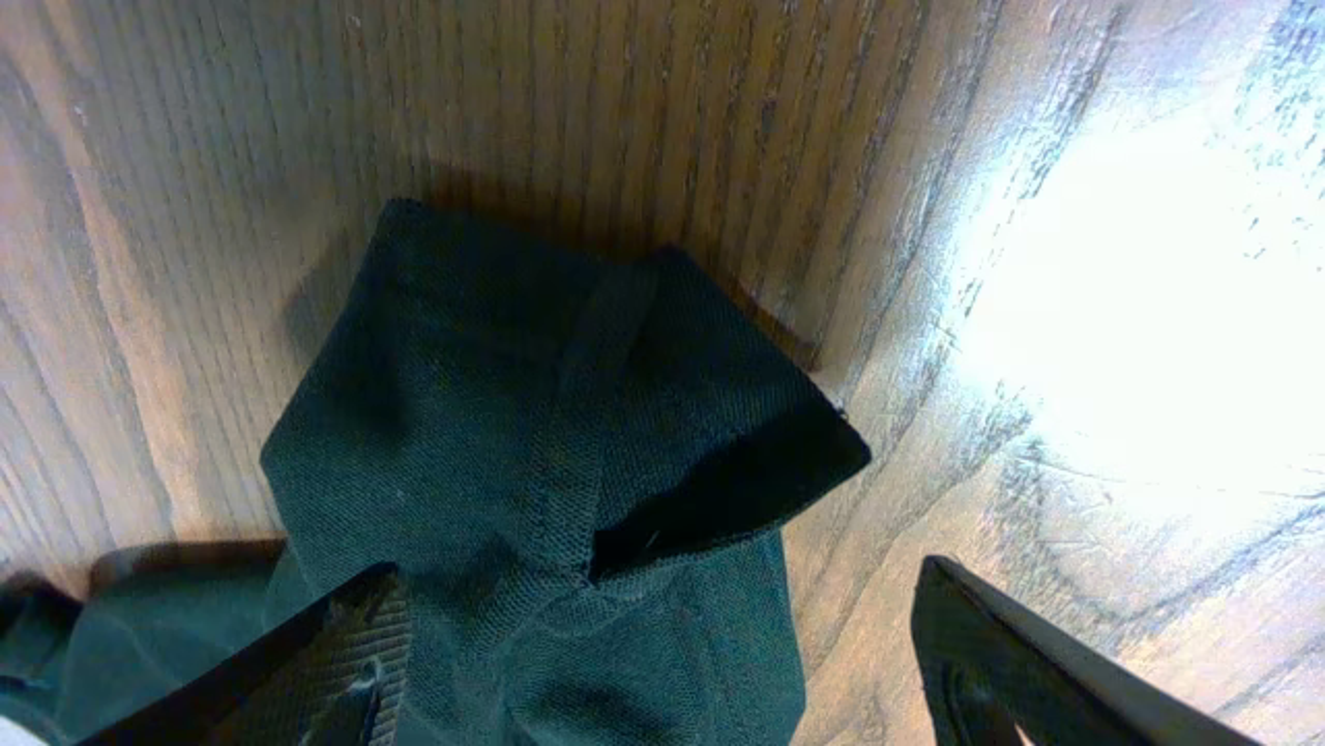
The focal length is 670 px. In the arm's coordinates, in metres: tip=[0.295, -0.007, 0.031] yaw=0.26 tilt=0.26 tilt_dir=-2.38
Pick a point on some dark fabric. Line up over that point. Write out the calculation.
Dark fabric: pixel (553, 438)
Where the gripper would land: (671, 558)
Gap right in the picture ≈ -0.019 m
Gap up in the picture ≈ 0.017 m
Picture right, in the arm's axes = (cos(yaw), sin(yaw)) = (cos(0.26), sin(0.26)) = (0.966, 0.257)
Picture up, in the arm's axes = (-sin(yaw), cos(yaw)) = (-0.257, 0.966)
Move = gap right × picture right + gap up × picture up = -0.019 × (0.966, 0.257) + 0.017 × (-0.257, 0.966) = (-0.023, 0.012) m
New position = tip + move = (0.295, -0.007) + (-0.023, 0.012) = (0.272, 0.005) m
Distance to move = √((-0.023)² + 0.012²) = 0.026 m
Lined up before the move (within 0.02 m)? 0.026 ≥ 0.02, so no
